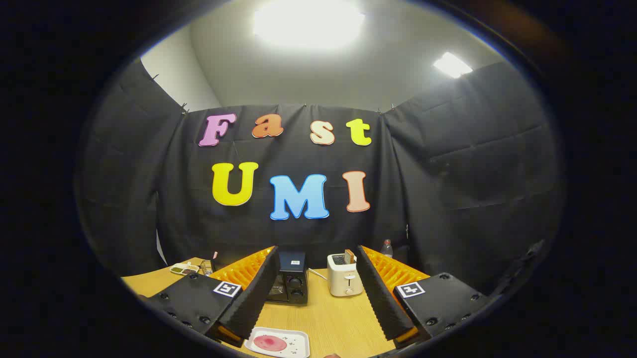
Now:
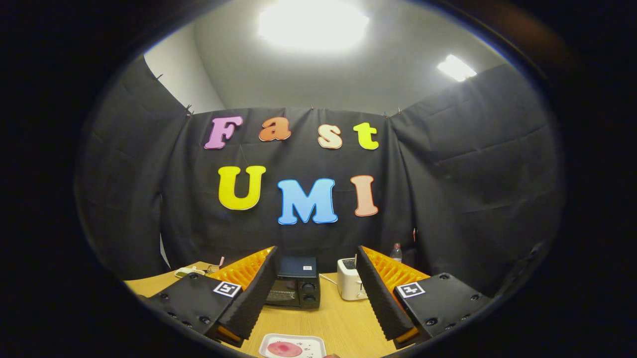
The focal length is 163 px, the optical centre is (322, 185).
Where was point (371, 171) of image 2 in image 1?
[363, 167]
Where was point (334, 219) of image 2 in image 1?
[326, 214]
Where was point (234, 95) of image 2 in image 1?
[230, 92]
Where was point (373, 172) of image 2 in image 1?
[366, 168]
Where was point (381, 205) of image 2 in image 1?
[374, 200]
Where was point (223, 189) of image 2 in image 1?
[217, 185]
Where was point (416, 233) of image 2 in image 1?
[409, 229]
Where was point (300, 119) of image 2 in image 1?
[293, 116]
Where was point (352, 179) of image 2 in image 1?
[344, 175]
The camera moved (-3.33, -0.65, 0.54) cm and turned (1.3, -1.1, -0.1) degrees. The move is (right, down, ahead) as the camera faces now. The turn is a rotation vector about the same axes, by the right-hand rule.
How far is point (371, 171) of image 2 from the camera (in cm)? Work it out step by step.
In image 1: (363, 167)
Lens distortion: small
Corrected for the turn = (363, 167) rotated by (-1.3, 1.1, 0.1) degrees = (366, 171)
Parallax in x = 366 - 371 = -5 px, too small to triangulate
Depth by eye ~ 110.1 cm
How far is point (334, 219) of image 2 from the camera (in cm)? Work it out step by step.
In image 1: (326, 214)
Lens distortion: small
Corrected for the turn = (326, 214) rotated by (-1.3, 1.1, 0.1) degrees = (329, 218)
Parallax in x = 329 - 334 = -5 px, too small to triangulate
Depth by eye ~ 94.8 cm
